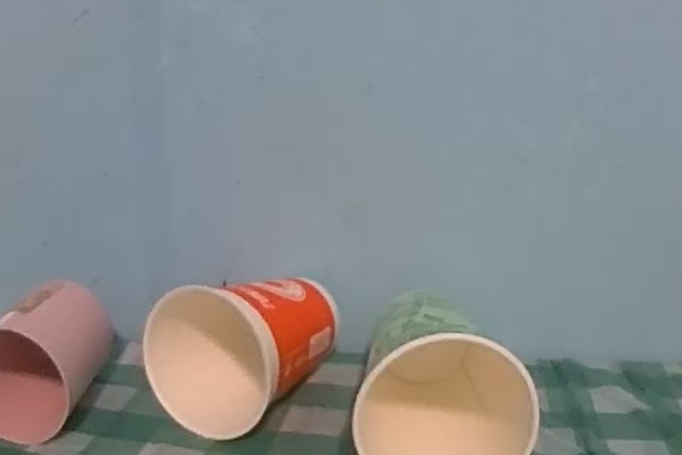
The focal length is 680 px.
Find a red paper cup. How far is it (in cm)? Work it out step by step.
Position in the image: (222, 349)
Edge pixels: (237, 285), (246, 432)
Span in the image = sqrt((246 - 237)^2 + (432 - 285)^2) = 147 px
Actual span ≈ 8.3 cm
Distance from the camera = focal length * actual span / span in the image = 680 * 8.3 / 147 = 38.4 cm
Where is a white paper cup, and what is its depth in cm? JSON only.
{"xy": [444, 403], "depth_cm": 37.3}
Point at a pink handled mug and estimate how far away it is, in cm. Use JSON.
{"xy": [24, 368], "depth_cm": 40.5}
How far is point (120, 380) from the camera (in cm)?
43.2
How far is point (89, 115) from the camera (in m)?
0.431
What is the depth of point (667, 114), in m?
0.400
